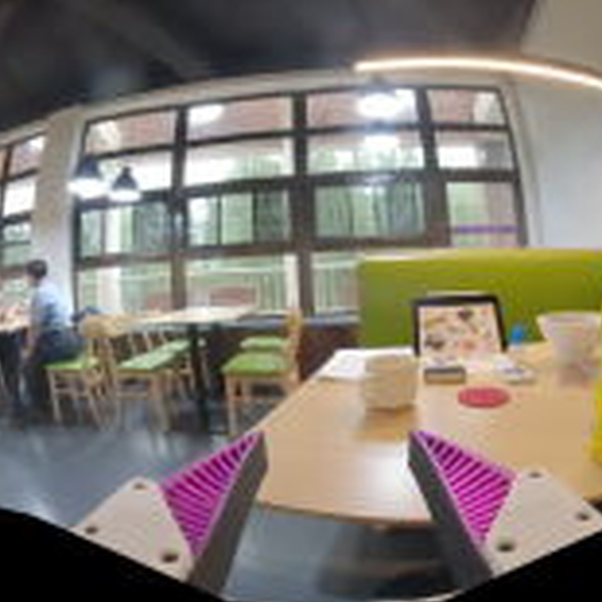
Of the surface at (x=421, y=52) and the surface at (x=75, y=250), the one farther from the camera is the surface at (x=75, y=250).
Of the surface at (x=351, y=83) and the surface at (x=277, y=355), the one farther from the camera is the surface at (x=351, y=83).
Of the surface at (x=301, y=394) and the surface at (x=110, y=254), the one farther from the camera is the surface at (x=110, y=254).
The distance from the surface at (x=421, y=52) to the surface at (x=351, y=83) is 0.83 m.
Straight-line distance, the surface at (x=277, y=355) to the surface at (x=301, y=394): 1.78 m.
